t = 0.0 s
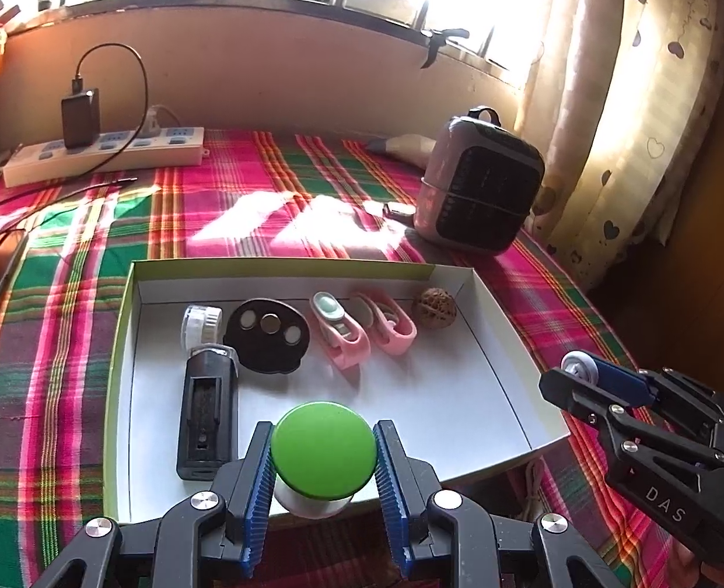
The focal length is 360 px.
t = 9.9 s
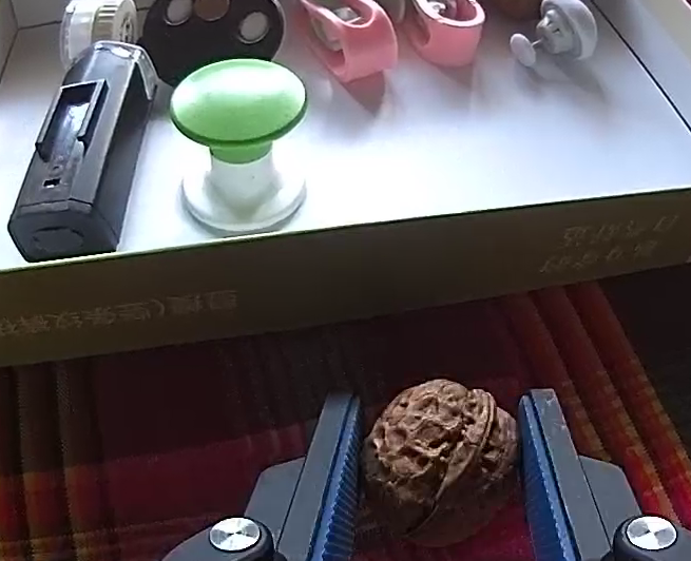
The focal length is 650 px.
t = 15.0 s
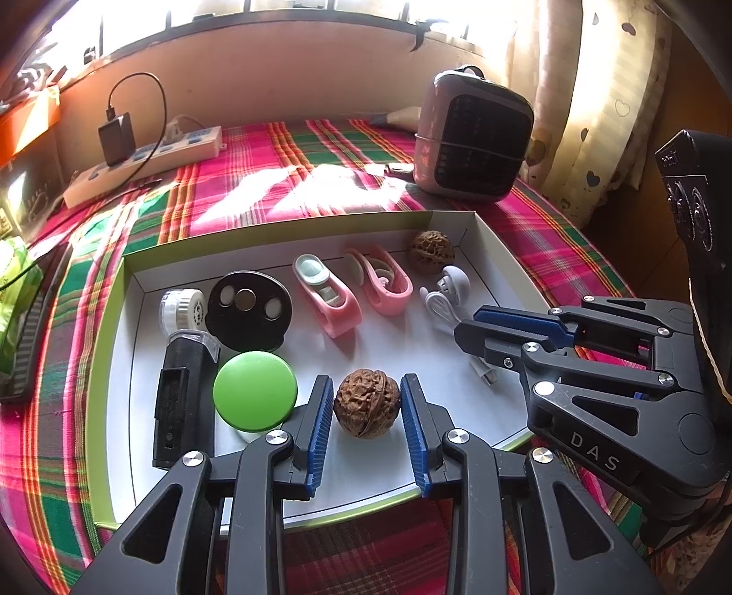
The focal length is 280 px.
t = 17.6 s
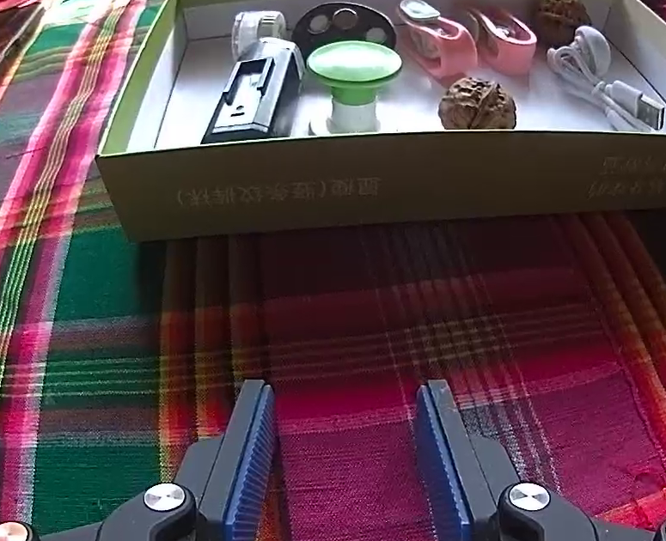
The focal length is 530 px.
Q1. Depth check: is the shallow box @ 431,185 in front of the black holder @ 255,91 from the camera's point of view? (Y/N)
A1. Y.

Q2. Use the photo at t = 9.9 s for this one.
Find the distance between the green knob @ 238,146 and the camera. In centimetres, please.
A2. Roughly 14.3 centimeters from the viewpoint.

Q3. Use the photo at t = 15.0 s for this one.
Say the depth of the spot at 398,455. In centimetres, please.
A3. 11.8 centimeters from the camera.

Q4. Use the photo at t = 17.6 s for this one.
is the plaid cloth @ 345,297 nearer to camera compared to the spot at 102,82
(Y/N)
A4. Y.

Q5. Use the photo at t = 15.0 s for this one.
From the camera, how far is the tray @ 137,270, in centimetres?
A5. It's about 13.2 centimeters away.

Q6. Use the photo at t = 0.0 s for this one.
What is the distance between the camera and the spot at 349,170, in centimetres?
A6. 45.6 centimeters from the camera.

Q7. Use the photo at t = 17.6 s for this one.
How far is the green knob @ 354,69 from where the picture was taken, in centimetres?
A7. Close to 17.0 centimeters.

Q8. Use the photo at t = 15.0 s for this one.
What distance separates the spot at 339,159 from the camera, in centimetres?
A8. Roughly 30.0 centimeters.

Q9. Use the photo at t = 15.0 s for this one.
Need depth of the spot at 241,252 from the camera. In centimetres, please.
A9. It's roughly 15.5 centimeters from the lens.

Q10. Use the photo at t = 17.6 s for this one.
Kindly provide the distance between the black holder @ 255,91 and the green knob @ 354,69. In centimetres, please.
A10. Straight line: 3.7 centimeters.

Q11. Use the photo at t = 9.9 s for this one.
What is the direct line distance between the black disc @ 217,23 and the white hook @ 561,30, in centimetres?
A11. 11.6 centimeters

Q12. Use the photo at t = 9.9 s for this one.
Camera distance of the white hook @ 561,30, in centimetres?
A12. Maybe 20.4 centimeters.

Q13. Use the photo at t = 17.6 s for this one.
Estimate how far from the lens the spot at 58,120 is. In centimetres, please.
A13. Depth: 21.8 centimeters.

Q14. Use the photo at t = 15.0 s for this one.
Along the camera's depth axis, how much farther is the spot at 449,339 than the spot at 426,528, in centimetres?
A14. Just about 6.4 centimeters.

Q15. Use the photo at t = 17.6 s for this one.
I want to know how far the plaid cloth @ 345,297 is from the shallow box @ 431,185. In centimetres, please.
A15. About 4.2 centimeters.

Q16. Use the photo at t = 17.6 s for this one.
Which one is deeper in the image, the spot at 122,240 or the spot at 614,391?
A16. The spot at 122,240, by depth.

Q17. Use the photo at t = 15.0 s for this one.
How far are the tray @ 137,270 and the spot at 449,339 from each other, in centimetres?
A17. ~19.9 centimeters

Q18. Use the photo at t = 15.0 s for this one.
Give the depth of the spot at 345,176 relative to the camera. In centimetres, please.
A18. About 26.8 centimeters.

